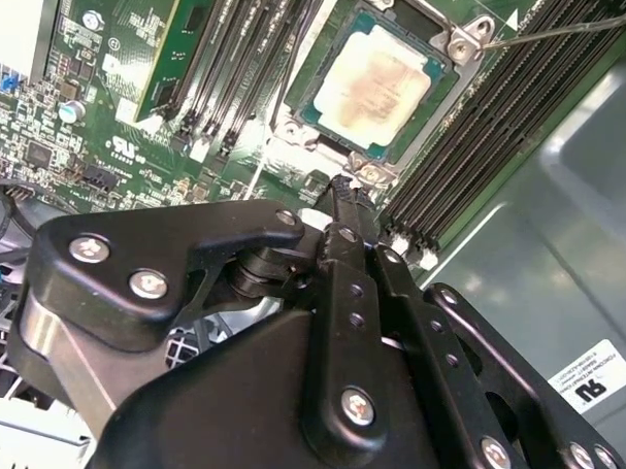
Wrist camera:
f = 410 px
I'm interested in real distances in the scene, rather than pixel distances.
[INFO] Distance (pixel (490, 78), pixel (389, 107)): 4.9 cm
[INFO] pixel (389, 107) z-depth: 18.8 cm
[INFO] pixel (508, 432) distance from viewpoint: 9.3 cm
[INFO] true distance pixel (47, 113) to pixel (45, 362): 17.1 cm
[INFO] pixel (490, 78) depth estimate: 18.8 cm
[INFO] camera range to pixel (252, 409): 6.1 cm
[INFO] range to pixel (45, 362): 7.3 cm
